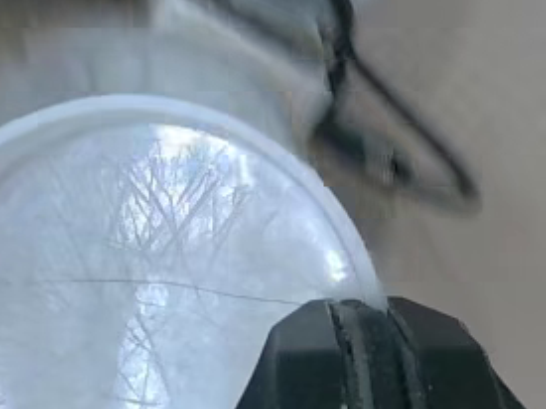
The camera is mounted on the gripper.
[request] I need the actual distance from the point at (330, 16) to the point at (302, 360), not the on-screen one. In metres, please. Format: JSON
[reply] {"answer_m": 0.205}
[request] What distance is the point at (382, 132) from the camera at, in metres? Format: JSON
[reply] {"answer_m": 0.329}
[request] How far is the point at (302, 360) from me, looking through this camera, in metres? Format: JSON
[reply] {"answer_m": 0.074}
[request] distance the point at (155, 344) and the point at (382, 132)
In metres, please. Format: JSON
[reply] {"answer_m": 0.233}
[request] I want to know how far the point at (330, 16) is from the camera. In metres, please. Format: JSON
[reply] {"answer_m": 0.264}
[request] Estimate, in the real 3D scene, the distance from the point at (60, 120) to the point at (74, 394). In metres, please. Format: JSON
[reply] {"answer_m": 0.038}
